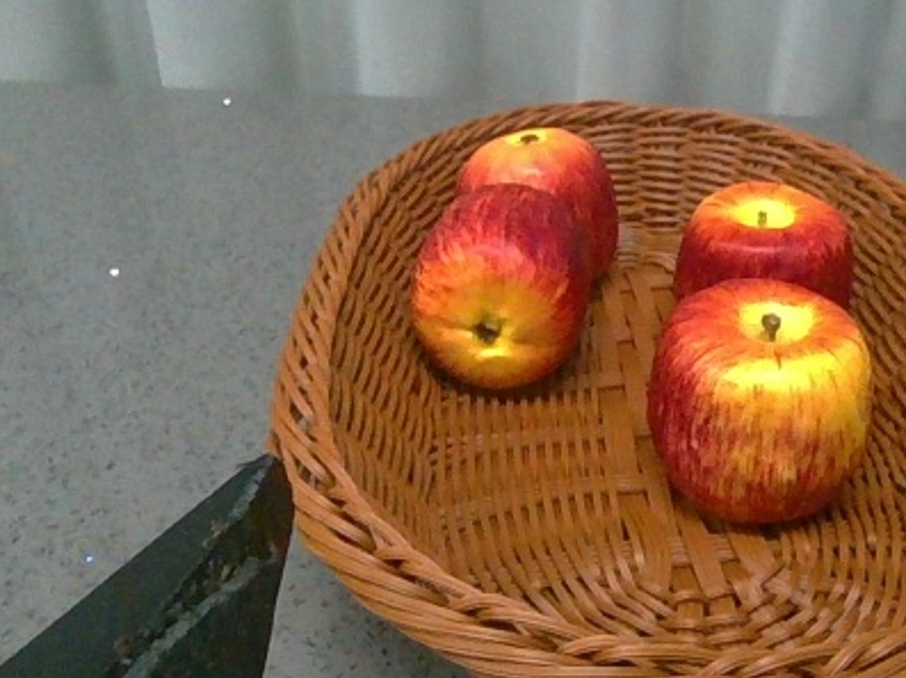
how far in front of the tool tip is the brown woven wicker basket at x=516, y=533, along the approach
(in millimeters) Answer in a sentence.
Depth-wise, along the approach, the brown woven wicker basket at x=516, y=533 lies in front of the fingers by 124 millimeters.
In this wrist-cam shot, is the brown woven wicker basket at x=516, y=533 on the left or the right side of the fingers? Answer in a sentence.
To bring the tool in line with the brown woven wicker basket at x=516, y=533, nudge it left.
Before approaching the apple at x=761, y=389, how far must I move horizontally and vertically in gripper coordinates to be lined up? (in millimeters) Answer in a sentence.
Aligning the claw with the apple at x=761, y=389 in the gripper frame takes 43 millimeters to the right and 84 millimeters down.
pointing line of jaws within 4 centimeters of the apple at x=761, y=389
No
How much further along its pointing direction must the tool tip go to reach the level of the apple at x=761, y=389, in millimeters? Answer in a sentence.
The forward distance from the fingertips along the gripper's axis to the apple at x=761, y=389 is 127 millimeters.
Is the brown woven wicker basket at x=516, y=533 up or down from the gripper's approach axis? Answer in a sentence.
For pointing at the brown woven wicker basket at x=516, y=533, the required vertical shift in the gripper frame is down.
